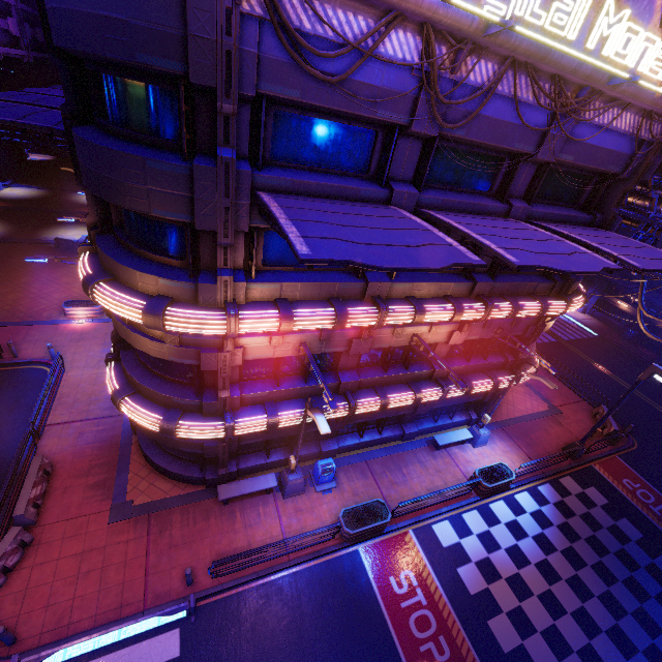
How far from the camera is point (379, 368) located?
15.1 meters

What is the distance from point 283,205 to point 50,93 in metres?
18.2

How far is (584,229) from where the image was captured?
41.4ft

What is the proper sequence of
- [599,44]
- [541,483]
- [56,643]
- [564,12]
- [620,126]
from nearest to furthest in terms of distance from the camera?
[564,12], [599,44], [56,643], [620,126], [541,483]

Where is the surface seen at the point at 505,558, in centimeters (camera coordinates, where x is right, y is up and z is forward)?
(778, -1014, 1478)

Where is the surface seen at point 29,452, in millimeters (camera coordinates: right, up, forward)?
(-13223, -5330, 14516)

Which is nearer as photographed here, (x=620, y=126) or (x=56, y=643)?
(x=56, y=643)

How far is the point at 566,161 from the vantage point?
1159 cm

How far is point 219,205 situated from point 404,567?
49.8ft

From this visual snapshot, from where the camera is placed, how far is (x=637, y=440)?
23.1m

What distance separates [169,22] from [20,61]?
27623 mm

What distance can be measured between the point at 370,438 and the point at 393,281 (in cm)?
956

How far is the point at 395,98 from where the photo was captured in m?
8.37

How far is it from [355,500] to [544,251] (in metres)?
12.9

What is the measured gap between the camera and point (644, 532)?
17.2 meters

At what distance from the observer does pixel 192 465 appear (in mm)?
14586

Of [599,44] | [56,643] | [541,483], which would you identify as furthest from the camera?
[541,483]

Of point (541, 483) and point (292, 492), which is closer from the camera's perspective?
point (292, 492)

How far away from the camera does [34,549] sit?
38.6ft

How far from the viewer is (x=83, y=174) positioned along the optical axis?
8.90m

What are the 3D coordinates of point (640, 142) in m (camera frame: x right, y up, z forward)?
(11.44, 6.97, 12.23)

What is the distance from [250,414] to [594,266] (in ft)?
38.2

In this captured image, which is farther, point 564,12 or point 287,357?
point 287,357
